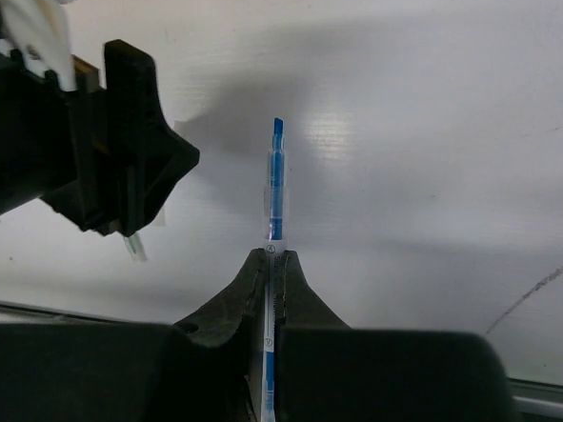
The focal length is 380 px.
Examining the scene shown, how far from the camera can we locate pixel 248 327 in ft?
0.250

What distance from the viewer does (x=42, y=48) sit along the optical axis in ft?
0.475

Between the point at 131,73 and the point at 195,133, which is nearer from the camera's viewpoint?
the point at 131,73

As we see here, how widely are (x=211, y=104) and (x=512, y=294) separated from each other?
0.822 feet

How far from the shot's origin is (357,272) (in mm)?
267

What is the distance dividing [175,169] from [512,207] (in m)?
0.217

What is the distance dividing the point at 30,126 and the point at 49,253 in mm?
248

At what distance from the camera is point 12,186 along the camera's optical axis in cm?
15.2

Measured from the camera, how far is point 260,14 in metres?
0.271

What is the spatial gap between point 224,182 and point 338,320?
0.737 ft

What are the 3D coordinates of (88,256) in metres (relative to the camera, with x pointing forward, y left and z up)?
(0.343, 0.177, -0.042)

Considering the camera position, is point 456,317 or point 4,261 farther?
point 4,261

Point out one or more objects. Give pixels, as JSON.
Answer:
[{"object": "thin blue pen", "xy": [276, 181]}]

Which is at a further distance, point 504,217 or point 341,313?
point 341,313

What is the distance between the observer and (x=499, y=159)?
23.2cm

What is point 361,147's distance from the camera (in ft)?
0.846

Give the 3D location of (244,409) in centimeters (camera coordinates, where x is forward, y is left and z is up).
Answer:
(6.6, 0.7, -3.5)

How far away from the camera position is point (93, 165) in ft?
0.568
